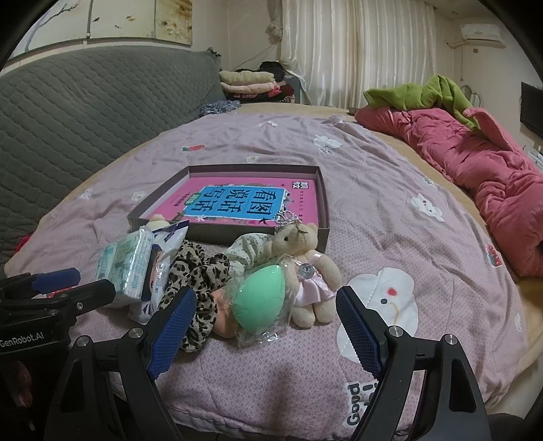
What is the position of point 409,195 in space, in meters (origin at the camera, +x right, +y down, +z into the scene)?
(0.305, -0.080, 0.374)

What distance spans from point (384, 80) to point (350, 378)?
3125mm

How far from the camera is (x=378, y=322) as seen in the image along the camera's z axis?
0.250ft

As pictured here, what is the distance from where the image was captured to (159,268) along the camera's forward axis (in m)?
0.175

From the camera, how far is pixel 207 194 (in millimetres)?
388

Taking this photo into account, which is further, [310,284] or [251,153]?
[251,153]

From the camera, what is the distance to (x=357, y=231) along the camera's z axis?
0.286 metres

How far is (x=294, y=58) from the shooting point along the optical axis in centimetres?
197.4

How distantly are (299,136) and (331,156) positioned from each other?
7.44 inches

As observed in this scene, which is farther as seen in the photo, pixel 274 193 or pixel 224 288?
pixel 274 193

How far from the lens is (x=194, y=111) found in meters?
1.173

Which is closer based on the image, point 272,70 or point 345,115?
point 345,115

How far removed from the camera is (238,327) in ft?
0.551

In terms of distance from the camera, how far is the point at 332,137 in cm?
64.9

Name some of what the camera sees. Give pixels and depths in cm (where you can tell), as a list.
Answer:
- green cloth [421,95]: 65.4 cm
- crumpled pink quilt [475,173]
- clear wrapper [261,302]
- shallow dark box [324,210]: 27.8 cm
- pink dress [305,265]: 19.8 cm

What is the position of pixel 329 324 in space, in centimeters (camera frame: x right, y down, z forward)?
(6.1, 9.1, 18.6)

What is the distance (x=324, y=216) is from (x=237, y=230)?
0.114m

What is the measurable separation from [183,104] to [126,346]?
1382 millimetres
